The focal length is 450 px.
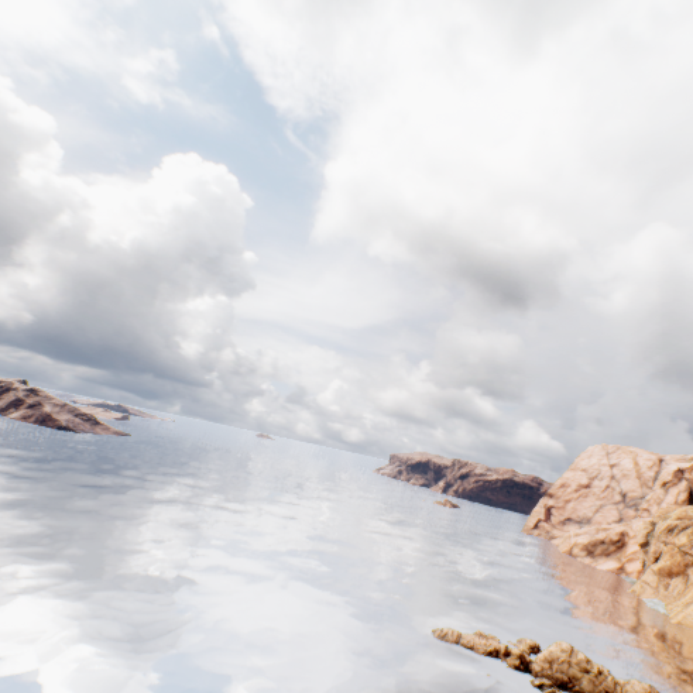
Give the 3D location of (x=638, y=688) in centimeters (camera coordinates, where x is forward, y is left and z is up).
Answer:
(2935, -2041, -2393)

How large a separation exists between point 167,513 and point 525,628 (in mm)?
43405

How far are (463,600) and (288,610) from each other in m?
21.1

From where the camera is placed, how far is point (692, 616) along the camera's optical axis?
53227 millimetres

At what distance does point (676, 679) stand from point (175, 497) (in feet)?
206

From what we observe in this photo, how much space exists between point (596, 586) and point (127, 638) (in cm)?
6710

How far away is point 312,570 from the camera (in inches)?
1801

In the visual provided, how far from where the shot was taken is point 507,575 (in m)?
61.0

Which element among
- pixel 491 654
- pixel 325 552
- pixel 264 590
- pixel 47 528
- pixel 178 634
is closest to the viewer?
pixel 178 634

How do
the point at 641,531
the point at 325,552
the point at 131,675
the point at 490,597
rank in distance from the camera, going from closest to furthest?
the point at 131,675, the point at 490,597, the point at 325,552, the point at 641,531

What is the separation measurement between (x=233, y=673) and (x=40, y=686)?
8984mm

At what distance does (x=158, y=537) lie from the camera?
154ft

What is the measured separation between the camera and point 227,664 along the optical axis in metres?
25.4

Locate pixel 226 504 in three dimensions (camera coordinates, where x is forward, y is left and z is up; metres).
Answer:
(70.64, 18.49, -25.09)

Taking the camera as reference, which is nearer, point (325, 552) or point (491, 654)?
point (491, 654)

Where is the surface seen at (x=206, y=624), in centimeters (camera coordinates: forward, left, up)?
(2978, 919, -1865)

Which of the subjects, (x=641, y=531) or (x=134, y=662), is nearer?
(x=134, y=662)

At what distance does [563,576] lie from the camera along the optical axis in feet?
223

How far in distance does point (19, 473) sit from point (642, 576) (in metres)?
92.5

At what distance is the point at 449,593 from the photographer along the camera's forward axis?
155 feet

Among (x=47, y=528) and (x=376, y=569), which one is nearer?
(x=47, y=528)

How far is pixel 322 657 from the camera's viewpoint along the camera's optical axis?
2829 centimetres

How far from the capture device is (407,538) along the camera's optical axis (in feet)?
239
